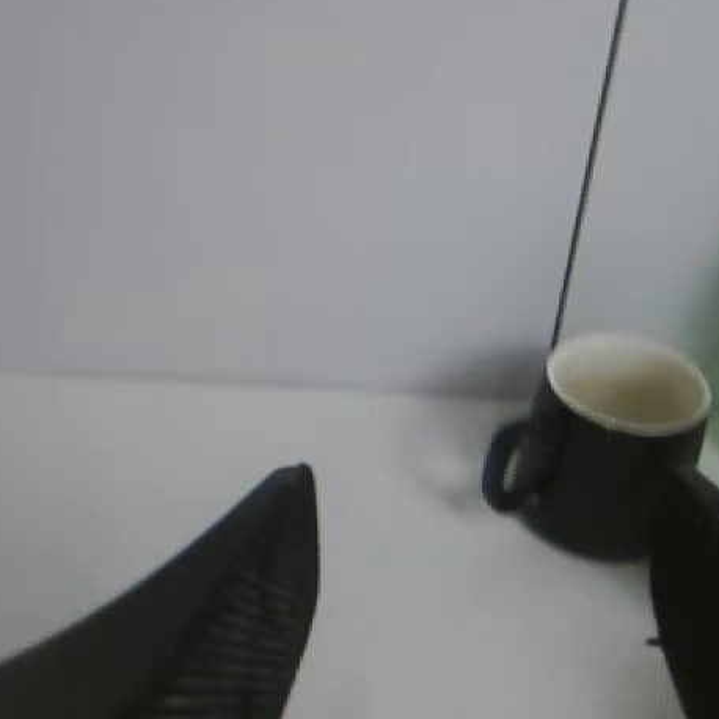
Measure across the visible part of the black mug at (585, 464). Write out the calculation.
Actual size ~ 11.5 cm
Edges: (546, 540), (652, 340)
Apparent size = sqrt((652 - 546)**2 + (540 - 340)**2) = 226 px
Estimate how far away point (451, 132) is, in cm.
39.3
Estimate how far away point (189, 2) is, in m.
0.355
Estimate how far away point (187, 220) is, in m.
0.412
